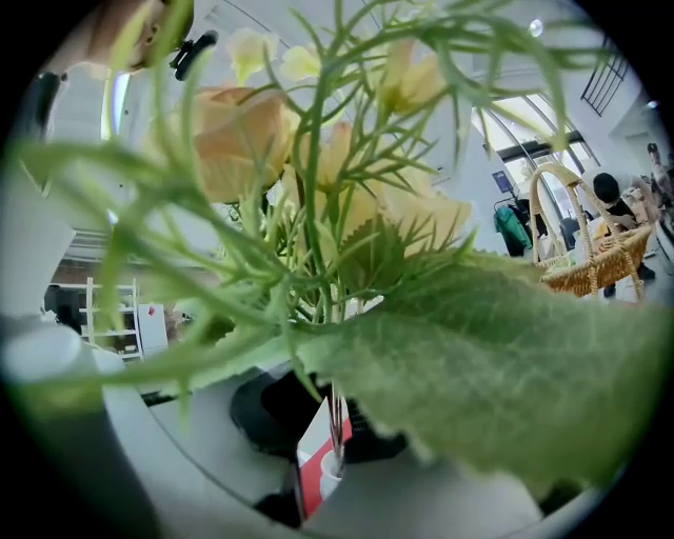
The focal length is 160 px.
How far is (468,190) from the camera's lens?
2374 millimetres

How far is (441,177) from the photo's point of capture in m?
2.633

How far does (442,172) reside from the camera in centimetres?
259.7
